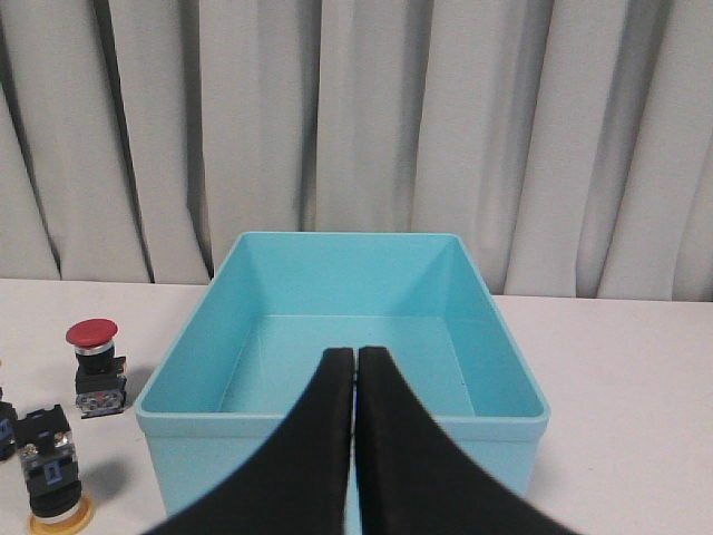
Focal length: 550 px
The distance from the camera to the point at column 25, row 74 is 59 centimetres.
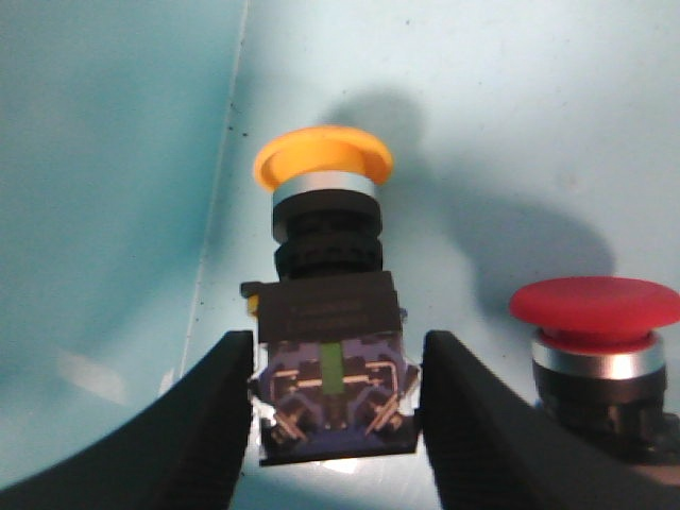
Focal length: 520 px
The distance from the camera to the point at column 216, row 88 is 17 centimetres.
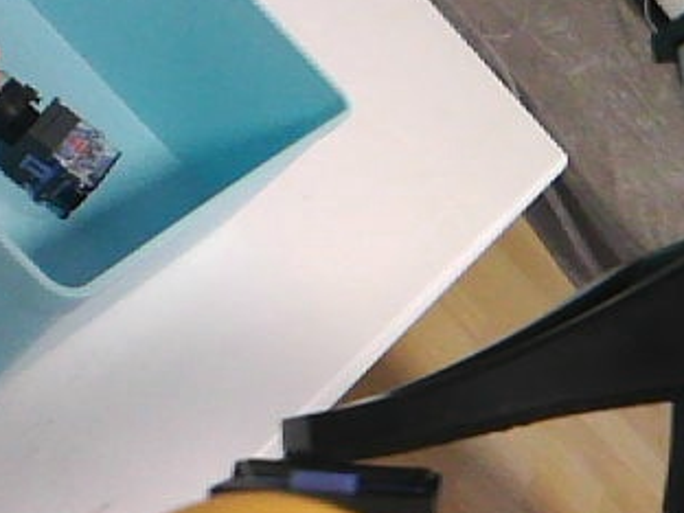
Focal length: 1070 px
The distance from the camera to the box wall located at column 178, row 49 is 57 centimetres.
